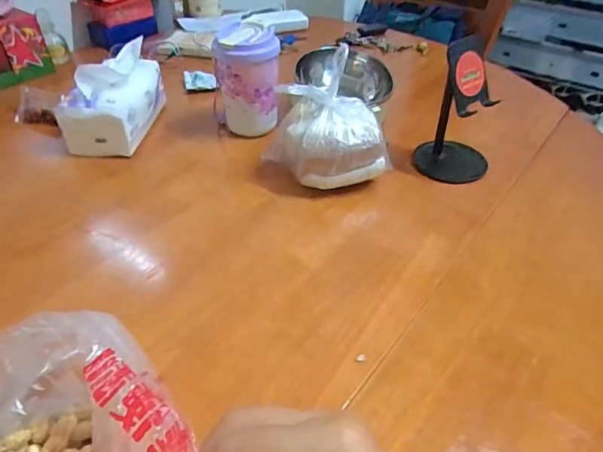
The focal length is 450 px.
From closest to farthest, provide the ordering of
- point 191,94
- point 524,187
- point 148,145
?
point 524,187, point 148,145, point 191,94

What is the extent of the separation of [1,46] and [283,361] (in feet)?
2.600

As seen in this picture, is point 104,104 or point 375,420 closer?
point 375,420

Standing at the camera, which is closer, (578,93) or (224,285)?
(224,285)

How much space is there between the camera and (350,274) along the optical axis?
17.98 inches

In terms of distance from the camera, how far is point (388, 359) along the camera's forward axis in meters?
0.384

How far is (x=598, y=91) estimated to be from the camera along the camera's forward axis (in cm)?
234.0

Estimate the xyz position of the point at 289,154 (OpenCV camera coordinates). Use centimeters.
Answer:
(-1.4, -8.6, 54.8)

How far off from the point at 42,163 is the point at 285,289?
41.8cm

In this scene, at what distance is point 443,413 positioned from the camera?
35.0 centimetres

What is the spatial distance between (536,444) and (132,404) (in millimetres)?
286

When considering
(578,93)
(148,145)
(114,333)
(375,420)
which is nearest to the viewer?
(114,333)

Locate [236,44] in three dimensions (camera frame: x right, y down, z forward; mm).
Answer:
(-84, -234, 587)

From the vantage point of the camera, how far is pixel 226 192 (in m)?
0.574

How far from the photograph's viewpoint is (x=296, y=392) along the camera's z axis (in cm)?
36.3

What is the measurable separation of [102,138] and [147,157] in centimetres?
6.3

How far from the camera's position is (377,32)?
1018 millimetres

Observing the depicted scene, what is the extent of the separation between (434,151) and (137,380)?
1.604ft

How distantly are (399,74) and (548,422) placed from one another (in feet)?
2.273

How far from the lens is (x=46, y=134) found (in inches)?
27.58

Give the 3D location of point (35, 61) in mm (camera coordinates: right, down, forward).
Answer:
(-493, -305, 842)

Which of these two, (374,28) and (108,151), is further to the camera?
(374,28)

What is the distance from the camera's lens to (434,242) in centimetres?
50.0
